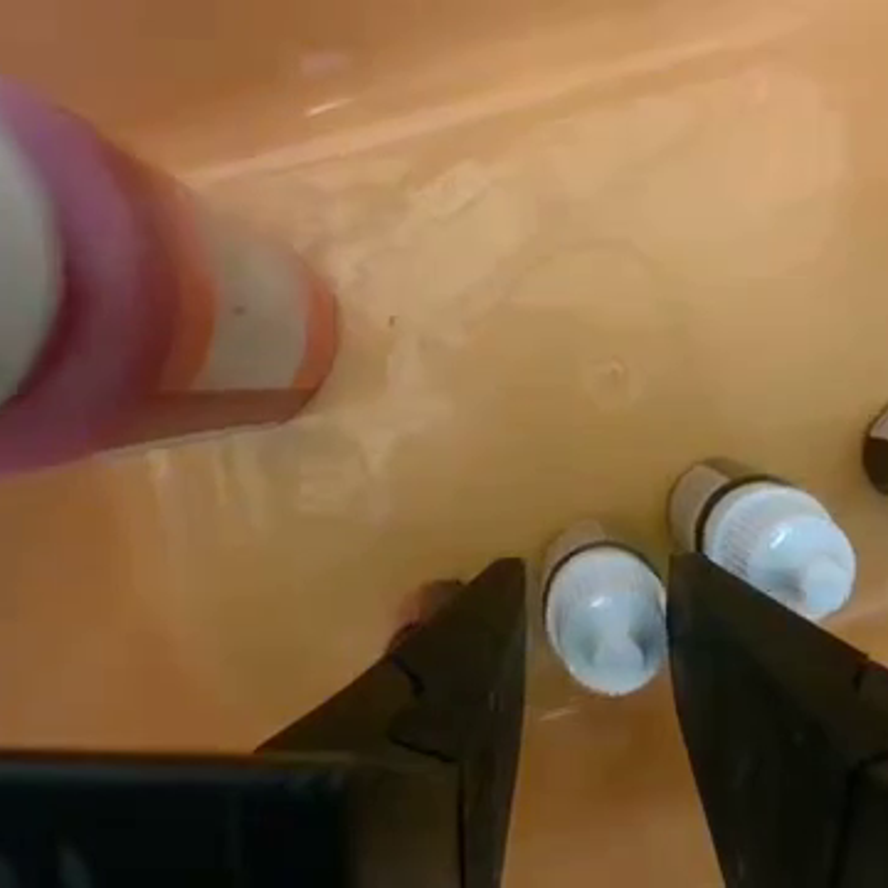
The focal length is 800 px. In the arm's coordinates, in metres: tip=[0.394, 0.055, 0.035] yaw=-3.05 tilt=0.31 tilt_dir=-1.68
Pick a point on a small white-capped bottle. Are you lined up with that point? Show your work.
Small white-capped bottle: at (603, 583)
Spot straight below the gripper: (572, 592)
Error right in the image ≈ 0.002 m
Error up in the image ≈ 0.004 m
Image right, in the arm's axes = (cos(yaw), sin(yaw)) = (cos(-3.05), sin(-3.05)) = (-0.996, -0.091)
Image up, in the arm's axes = (-sin(yaw), cos(yaw)) = (0.091, -0.996)
Move = error right · image right + error up · image up = 0.002 · (-0.996, -0.091) + 0.004 · (0.091, -0.996) = (-0.002, -0.004) m
Goal = tip + move = (0.394, 0.055) + (-0.002, -0.004) = (0.392, 0.051) m
Distance to move = √((-0.002)² + (-0.004)²) = 0.004 m
Lined up (within 0.02 m)? 0.004 < 0.02, so yes
